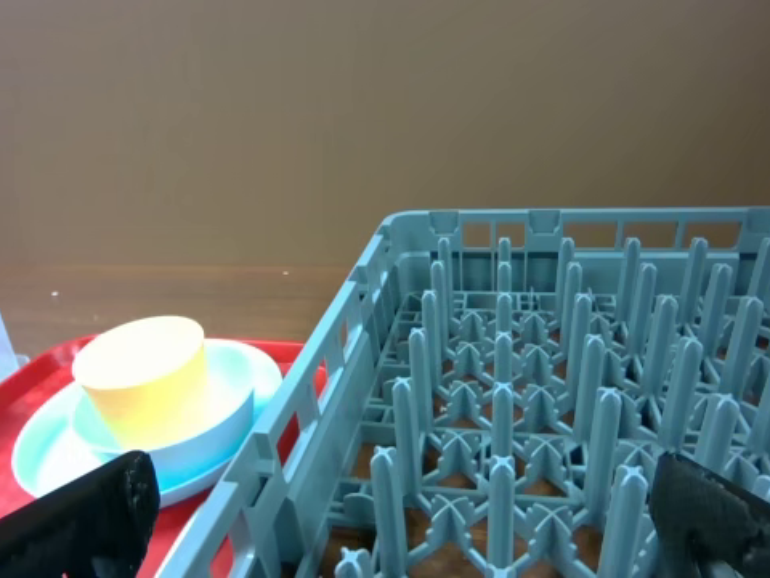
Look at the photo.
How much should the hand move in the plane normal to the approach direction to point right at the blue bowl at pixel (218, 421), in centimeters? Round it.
left 11, down 14
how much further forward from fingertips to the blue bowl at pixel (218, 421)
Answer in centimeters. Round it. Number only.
18
